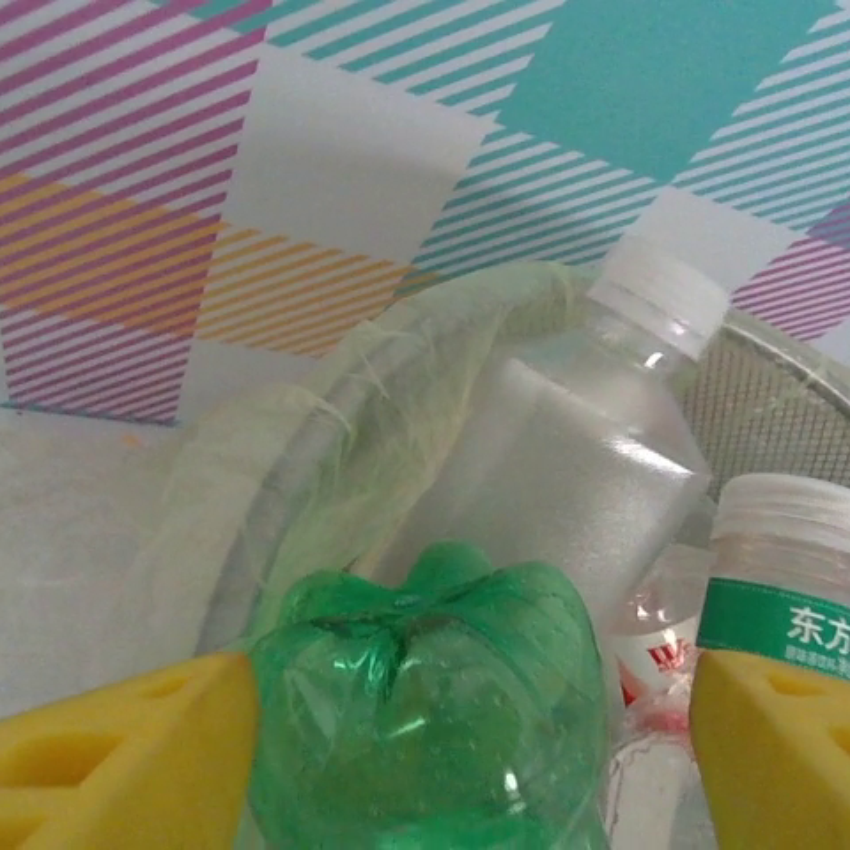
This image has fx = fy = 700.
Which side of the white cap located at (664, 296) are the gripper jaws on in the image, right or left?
left
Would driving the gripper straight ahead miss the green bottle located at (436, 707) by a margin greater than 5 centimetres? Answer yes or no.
no
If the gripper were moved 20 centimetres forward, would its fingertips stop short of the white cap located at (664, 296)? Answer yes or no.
no
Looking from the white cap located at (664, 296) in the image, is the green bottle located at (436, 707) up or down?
down
